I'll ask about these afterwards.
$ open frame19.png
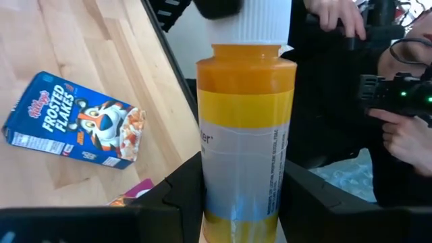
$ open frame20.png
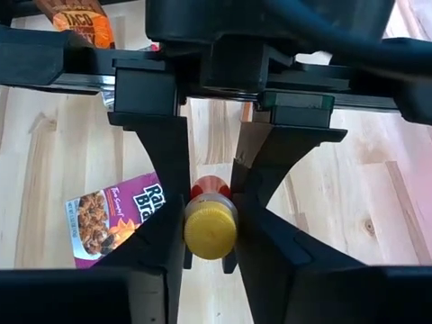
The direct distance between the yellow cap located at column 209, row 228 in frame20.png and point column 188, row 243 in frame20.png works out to 0.8 cm.
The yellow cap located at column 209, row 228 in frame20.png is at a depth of 8.6 cm.
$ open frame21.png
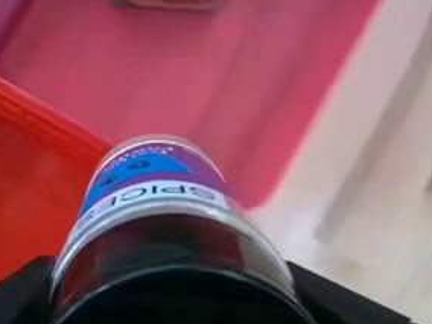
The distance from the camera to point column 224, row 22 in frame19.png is 6.1 cm.
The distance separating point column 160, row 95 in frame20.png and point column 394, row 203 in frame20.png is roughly 30.5 cm.
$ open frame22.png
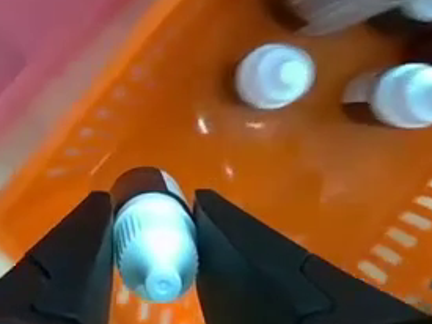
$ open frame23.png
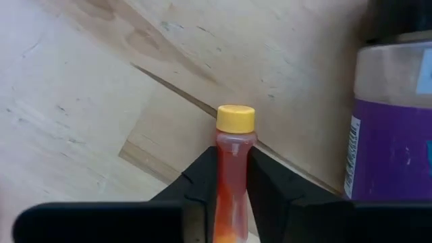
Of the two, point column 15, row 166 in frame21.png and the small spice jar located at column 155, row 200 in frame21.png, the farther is point column 15, row 166 in frame21.png.
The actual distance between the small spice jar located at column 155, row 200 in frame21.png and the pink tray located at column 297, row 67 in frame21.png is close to 24.9 cm.
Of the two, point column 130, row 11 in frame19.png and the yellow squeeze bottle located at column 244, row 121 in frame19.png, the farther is point column 130, row 11 in frame19.png.
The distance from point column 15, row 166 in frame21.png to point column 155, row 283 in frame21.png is 25.3 cm.
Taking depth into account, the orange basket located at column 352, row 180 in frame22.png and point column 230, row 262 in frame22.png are 11.3 cm apart.
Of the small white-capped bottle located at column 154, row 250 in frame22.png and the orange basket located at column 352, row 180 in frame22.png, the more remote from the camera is the orange basket.
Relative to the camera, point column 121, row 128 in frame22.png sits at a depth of 17.3 cm.
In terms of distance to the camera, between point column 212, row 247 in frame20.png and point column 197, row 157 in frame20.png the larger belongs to point column 197, row 157 in frame20.png.
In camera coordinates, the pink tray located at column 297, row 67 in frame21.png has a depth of 32.5 cm.
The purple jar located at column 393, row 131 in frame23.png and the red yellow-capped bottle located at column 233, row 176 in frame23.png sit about 6.0 cm from each other.
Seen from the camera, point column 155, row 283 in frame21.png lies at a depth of 6.5 cm.
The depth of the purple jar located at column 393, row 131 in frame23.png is 6.9 cm.
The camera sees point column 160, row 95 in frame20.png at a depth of 10.6 cm.
